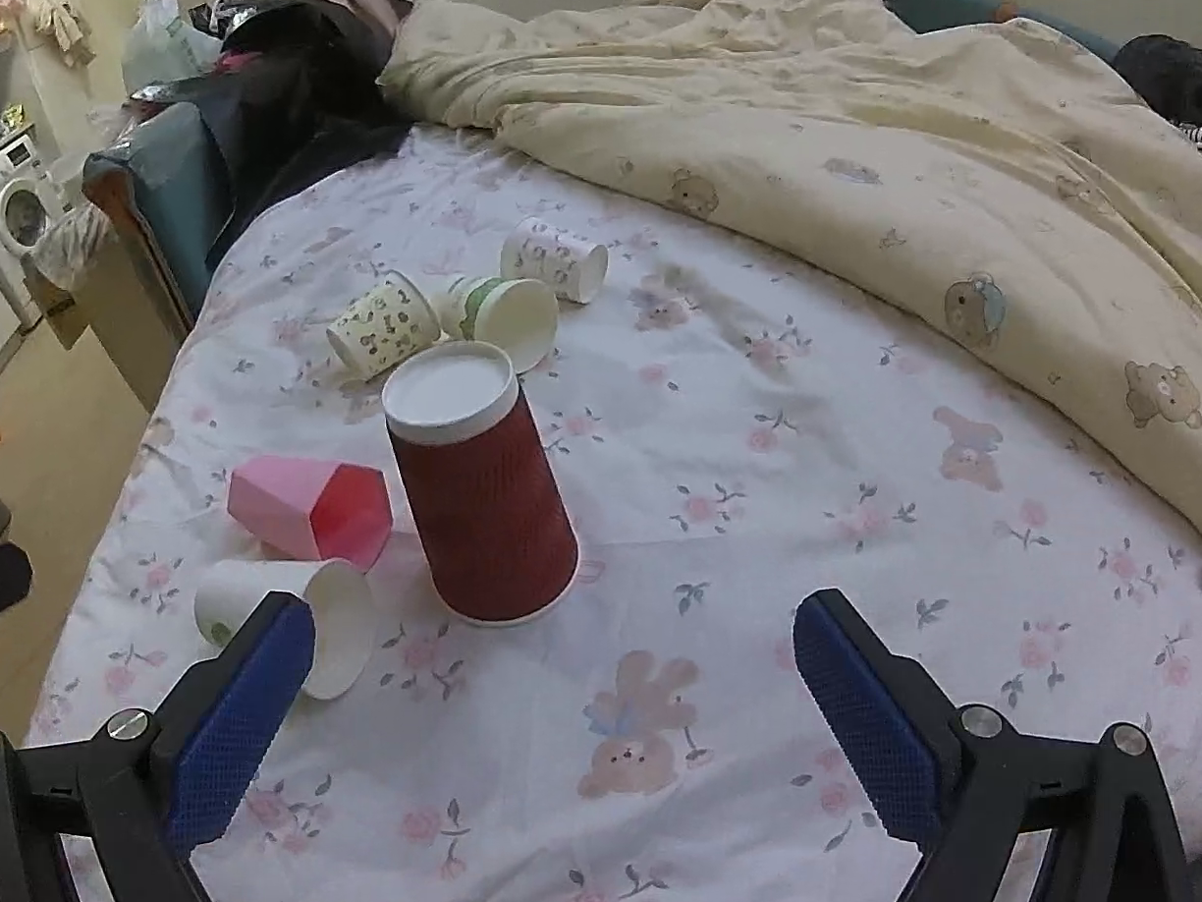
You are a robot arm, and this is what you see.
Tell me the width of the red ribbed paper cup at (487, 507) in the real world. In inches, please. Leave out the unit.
2.6

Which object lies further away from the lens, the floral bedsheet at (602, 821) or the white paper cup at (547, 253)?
white paper cup

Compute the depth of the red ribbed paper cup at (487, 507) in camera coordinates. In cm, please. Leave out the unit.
26.5

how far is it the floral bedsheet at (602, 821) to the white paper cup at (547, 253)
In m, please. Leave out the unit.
0.409

